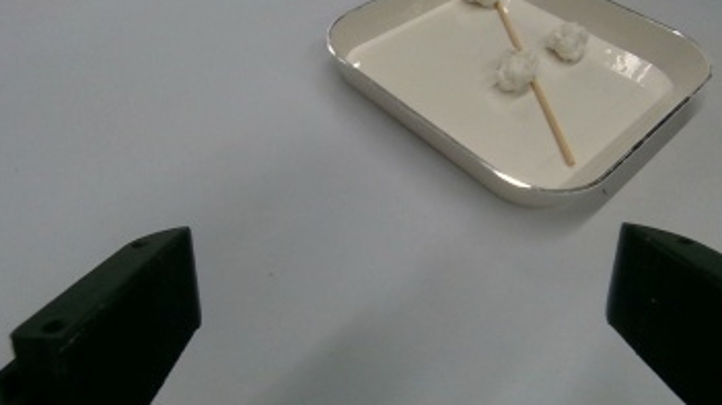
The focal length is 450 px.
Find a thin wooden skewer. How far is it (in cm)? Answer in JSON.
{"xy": [498, 7], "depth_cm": 26.8}
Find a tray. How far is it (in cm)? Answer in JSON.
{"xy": [418, 44], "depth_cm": 24.7}
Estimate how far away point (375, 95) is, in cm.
20.4
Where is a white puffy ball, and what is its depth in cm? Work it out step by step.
Position in the image: (568, 35)
Opposite edges: (548, 42), (587, 42)
Span in pixels = 587 − 548 = 39 px
Real span ≈ 1.9 cm
Distance = focal length × real span / span in pixels = 450 × 1.9 / 39 = 21.9 cm
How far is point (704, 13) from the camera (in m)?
0.28
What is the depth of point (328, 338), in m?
0.15
